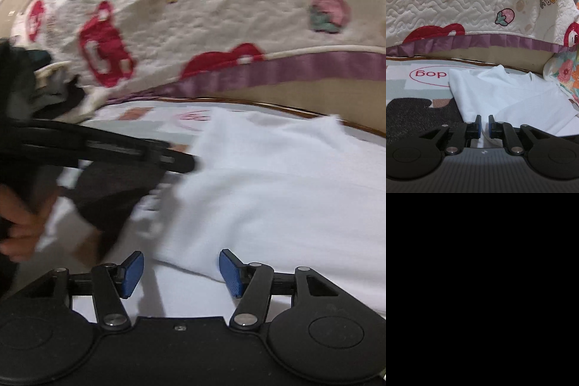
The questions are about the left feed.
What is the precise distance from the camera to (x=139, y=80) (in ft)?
1.55

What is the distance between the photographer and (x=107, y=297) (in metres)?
0.06

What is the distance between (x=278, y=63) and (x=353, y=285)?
333mm

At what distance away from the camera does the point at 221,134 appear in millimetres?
253

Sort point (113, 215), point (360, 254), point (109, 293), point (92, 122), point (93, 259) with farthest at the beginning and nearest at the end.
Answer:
point (92, 122) → point (113, 215) → point (93, 259) → point (360, 254) → point (109, 293)

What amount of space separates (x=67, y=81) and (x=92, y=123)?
134mm

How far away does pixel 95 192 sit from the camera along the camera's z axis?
0.25 meters

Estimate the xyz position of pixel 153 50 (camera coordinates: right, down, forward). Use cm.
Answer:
(-8.0, -30.9, 40.2)

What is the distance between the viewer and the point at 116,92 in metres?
0.54

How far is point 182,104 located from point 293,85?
222 millimetres

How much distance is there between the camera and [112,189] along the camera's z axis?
247 mm

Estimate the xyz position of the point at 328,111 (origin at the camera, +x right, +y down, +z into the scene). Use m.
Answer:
(0.232, -0.140, 0.308)

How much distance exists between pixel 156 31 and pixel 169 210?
39.3 cm

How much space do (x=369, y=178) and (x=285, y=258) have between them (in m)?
0.15

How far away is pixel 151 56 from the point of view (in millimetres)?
412

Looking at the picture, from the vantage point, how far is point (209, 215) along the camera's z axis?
0.587ft

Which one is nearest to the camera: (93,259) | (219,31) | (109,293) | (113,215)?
(109,293)

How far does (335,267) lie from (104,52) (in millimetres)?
632

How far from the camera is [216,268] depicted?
0.15 meters

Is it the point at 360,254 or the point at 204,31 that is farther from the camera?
the point at 204,31

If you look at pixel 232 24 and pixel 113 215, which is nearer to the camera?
pixel 113 215

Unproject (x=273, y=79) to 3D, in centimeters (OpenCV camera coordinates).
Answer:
(13.9, -19.5, 32.5)

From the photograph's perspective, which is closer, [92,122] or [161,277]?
[161,277]
